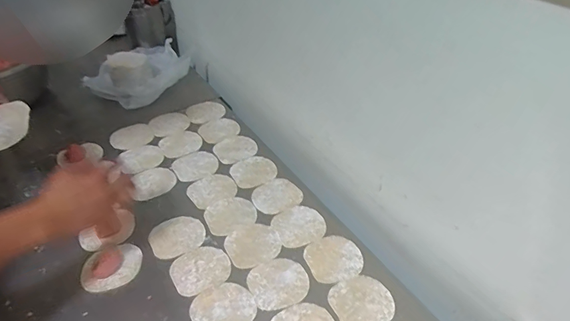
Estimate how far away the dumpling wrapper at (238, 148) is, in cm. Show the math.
Edge pixels: (216, 156), (255, 141)
Actual size ≈ 8.6 cm
Apparent size = √((255 − 216)² + (156 − 141)²) = 42 px
Focal length ≈ 410 px
Depth = focal length × actual size / apparent size = 410 × 8.6 / 42 = 84.0 cm
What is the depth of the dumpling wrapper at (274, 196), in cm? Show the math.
Edge pixels: (254, 205), (297, 187)
Actual size ≈ 8.5 cm
Apparent size = √((297 − 254)² + (205 − 187)²) = 47 px
Depth = focal length × actual size / apparent size = 410 × 8.5 / 47 = 74.1 cm
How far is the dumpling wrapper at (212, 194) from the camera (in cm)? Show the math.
Edge pixels: (190, 199), (233, 180)
Actual size ≈ 8.7 cm
Apparent size = √((233 − 190)² + (199 − 180)²) = 47 px
Depth = focal length × actual size / apparent size = 410 × 8.7 / 47 = 75.9 cm
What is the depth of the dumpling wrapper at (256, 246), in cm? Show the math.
Edge pixels: (229, 257), (277, 234)
Actual size ≈ 8.5 cm
Apparent size = √((277 − 229)² + (257 − 234)²) = 53 px
Depth = focal length × actual size / apparent size = 410 × 8.5 / 53 = 65.8 cm
